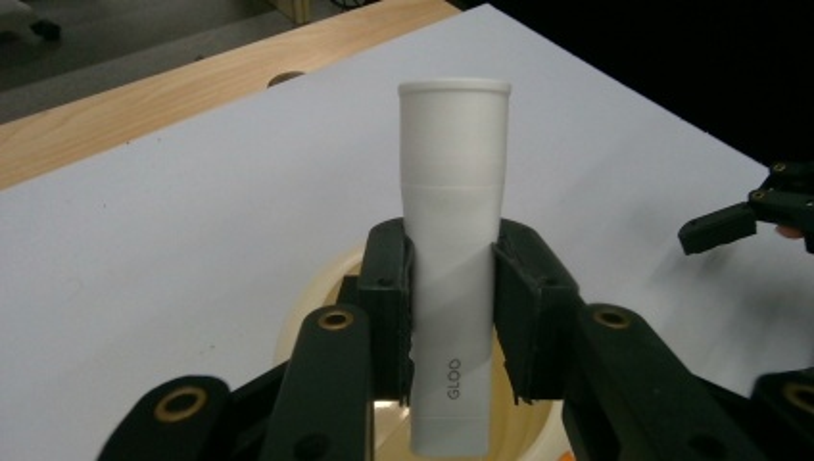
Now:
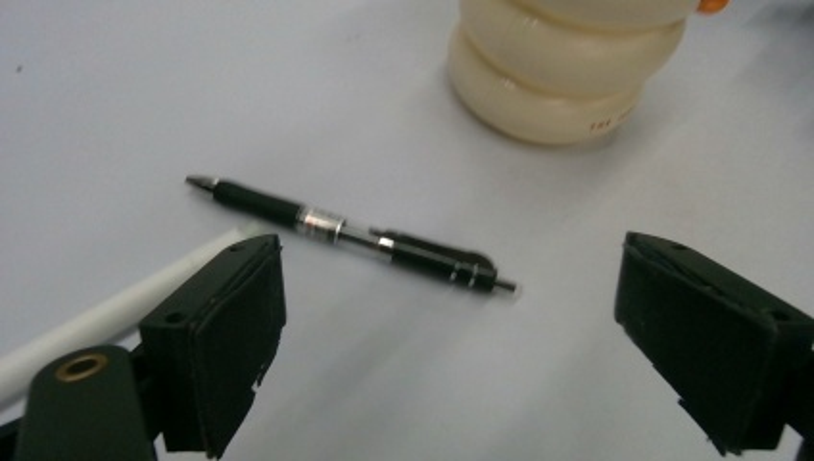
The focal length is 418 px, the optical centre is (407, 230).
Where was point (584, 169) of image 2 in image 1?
out of view
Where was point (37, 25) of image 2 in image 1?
out of view
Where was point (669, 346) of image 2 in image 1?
on the gripper
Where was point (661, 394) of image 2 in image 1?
out of view
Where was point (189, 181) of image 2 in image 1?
out of view
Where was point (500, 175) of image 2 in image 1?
out of view
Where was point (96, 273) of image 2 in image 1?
out of view
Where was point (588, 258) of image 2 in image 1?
out of view
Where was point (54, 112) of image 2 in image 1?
out of view
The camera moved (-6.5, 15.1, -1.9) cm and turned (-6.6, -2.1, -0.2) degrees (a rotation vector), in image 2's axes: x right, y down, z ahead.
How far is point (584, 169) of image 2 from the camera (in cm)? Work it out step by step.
Same point in image 1: out of view, so can't triangulate
Depth ≈ 21.2 cm
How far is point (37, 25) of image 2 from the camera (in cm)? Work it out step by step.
Same point in image 1: out of view, so can't triangulate
Depth ≈ 23.1 cm
